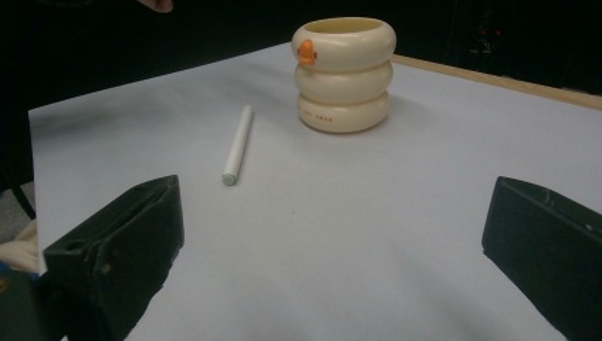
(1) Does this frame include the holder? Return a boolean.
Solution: True
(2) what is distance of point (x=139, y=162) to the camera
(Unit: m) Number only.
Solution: 0.314
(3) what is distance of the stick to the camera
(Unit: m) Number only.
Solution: 0.315
